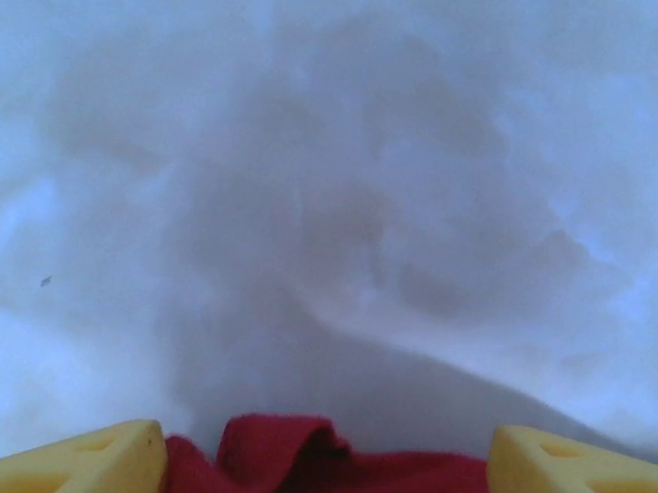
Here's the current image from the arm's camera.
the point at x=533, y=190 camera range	119 millimetres
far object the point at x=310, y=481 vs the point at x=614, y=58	the point at x=614, y=58
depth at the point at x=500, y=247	118 millimetres
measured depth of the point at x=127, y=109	116 millimetres
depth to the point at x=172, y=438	109 millimetres
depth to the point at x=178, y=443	101 millimetres
